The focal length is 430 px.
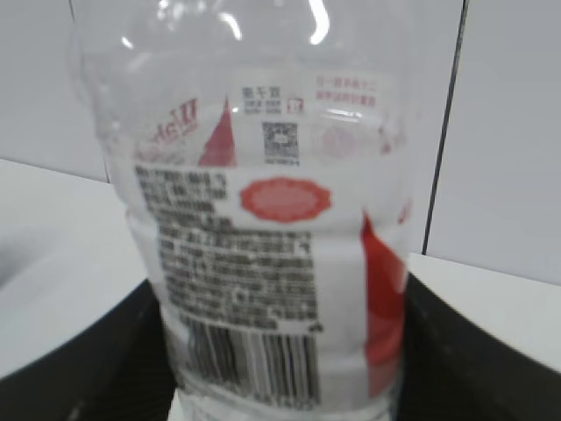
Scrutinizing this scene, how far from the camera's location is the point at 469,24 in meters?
0.311

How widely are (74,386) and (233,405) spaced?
1.30 inches

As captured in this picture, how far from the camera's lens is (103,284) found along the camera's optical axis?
0.373m

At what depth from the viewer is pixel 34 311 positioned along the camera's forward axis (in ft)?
1.115

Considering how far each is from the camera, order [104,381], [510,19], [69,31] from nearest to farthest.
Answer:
1. [104,381]
2. [510,19]
3. [69,31]

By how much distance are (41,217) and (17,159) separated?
163 millimetres

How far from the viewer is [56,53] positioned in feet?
1.532

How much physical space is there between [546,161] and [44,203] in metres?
0.497

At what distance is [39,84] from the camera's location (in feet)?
1.632

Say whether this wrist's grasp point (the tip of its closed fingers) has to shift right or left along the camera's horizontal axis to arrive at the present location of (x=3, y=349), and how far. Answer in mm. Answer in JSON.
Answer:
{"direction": "left", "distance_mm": 195}

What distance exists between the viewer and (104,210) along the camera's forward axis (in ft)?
1.587

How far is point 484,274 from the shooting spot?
0.400 meters

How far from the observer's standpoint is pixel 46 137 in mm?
535

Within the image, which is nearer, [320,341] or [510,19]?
[320,341]

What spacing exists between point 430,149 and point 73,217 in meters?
0.372

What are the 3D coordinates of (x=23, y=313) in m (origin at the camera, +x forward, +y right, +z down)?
(0.337, -0.201, 0.093)

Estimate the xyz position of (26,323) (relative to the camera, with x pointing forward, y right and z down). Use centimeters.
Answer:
(32.9, -19.4, 9.8)

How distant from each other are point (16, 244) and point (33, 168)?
18.3 cm

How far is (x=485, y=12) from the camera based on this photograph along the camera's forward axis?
0.304m

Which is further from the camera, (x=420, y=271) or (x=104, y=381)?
(x=420, y=271)

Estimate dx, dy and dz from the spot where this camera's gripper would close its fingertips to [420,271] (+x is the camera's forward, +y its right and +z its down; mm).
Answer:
(275, 128, 45)

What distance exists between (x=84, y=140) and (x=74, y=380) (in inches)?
19.60

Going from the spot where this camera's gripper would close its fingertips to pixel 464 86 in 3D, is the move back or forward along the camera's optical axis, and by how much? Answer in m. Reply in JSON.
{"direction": "forward", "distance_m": 0.210}

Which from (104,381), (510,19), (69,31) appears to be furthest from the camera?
(69,31)

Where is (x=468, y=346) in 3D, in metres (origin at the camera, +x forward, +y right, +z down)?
(0.075, 0.032, 0.026)

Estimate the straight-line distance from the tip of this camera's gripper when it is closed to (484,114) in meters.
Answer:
0.279

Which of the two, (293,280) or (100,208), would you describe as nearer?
(293,280)
